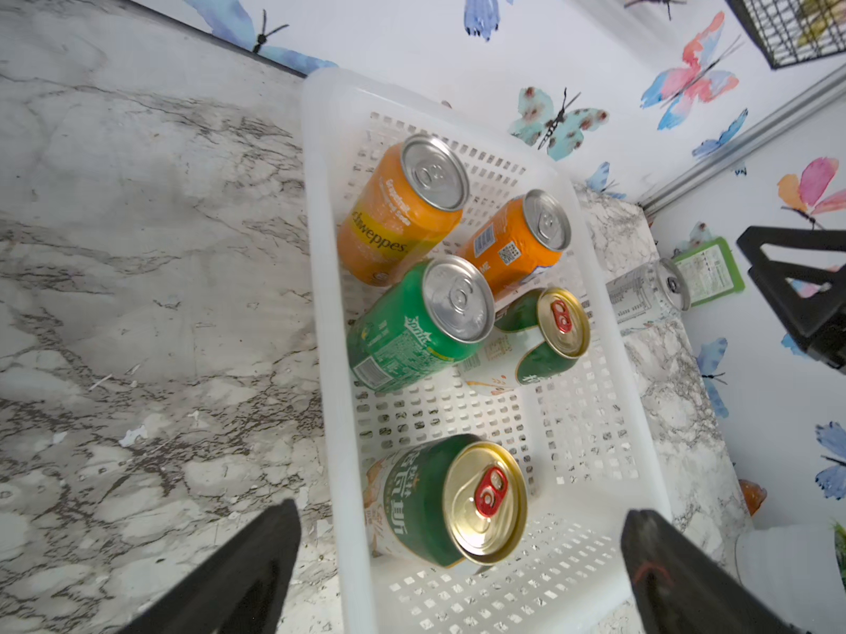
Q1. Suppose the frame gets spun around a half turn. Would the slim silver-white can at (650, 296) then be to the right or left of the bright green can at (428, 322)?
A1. Left

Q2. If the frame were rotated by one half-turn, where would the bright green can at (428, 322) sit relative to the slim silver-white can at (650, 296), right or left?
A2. Right

